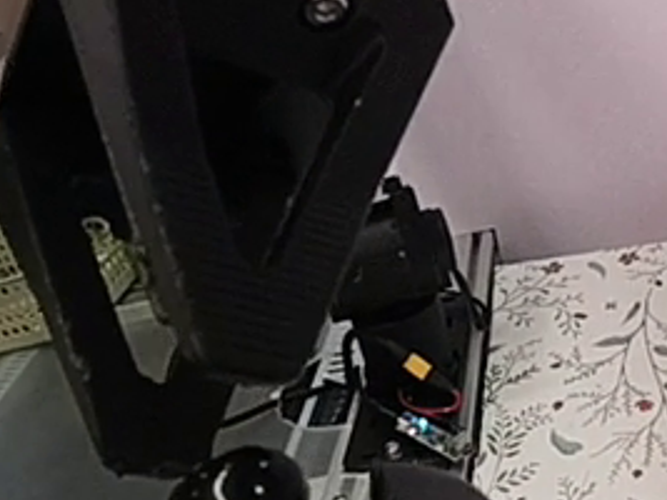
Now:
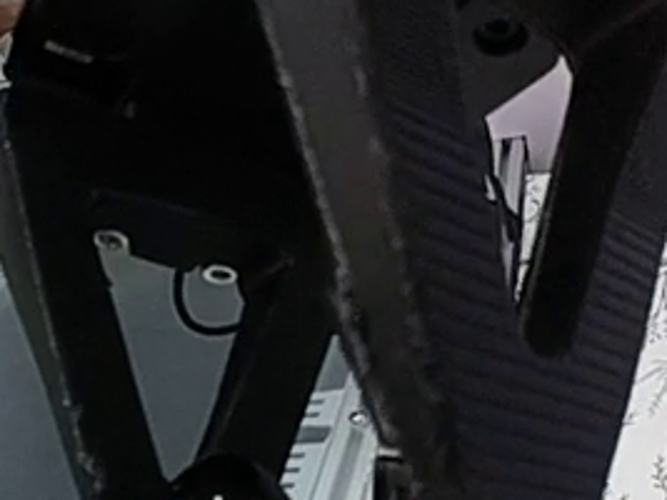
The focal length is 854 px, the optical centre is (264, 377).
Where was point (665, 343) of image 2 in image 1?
[624, 416]
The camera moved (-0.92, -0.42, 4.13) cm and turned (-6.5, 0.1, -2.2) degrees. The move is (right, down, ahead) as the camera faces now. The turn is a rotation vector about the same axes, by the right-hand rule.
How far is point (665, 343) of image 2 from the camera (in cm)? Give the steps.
In image 1: (624, 416)
Lens distortion: too large to triangulate
Estimated depth ≈ 45.5 cm
